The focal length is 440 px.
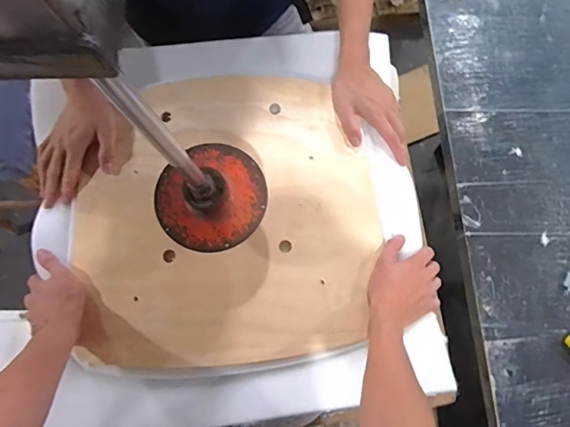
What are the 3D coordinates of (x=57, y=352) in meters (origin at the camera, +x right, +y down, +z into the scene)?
(-0.268, 0.165, 0.543)

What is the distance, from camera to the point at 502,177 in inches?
39.07

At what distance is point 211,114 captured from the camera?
70.4 centimetres

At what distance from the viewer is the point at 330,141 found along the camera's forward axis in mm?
688

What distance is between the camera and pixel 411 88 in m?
1.821

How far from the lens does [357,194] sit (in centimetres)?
67.6

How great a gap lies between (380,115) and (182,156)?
0.325m

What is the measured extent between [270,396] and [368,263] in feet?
0.765

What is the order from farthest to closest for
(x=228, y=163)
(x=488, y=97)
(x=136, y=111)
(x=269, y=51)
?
(x=488, y=97), (x=269, y=51), (x=228, y=163), (x=136, y=111)

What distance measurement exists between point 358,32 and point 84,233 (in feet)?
1.713

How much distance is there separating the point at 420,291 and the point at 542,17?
2.892 feet

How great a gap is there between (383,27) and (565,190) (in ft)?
3.735

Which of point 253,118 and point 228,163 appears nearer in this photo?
point 228,163

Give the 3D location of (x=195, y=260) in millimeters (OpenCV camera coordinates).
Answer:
(-130, 69, 656)

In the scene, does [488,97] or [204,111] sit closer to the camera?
[204,111]

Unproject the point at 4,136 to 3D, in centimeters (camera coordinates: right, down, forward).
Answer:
(-70.9, -19.6, 117.5)

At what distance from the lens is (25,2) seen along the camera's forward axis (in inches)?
7.41

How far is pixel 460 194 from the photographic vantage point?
3.232 feet

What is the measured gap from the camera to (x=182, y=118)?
2.310 feet

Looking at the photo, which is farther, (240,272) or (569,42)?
(569,42)

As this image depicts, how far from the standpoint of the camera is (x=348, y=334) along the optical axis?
623 mm

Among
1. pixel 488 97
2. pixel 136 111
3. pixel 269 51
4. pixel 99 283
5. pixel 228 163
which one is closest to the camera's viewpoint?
pixel 136 111

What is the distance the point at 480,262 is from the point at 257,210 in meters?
0.607
